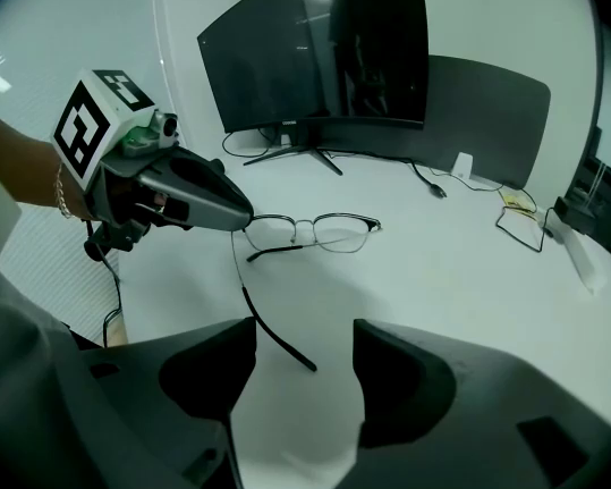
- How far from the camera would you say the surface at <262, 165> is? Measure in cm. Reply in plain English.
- From where the picture was taken, the surface at <262, 165> is about 47.9 centimetres away.
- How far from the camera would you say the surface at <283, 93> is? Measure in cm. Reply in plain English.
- From where the picture was taken, the surface at <283, 93> is about 33.5 centimetres away.
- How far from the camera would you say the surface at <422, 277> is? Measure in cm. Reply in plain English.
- From where the picture was taken, the surface at <422, 277> is about 15.7 centimetres away.
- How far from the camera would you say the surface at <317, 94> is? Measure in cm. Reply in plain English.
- From where the picture was taken, the surface at <317, 94> is about 30.4 centimetres away.
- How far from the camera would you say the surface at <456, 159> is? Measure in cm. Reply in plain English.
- From where the picture was taken, the surface at <456, 159> is about 29.4 centimetres away.
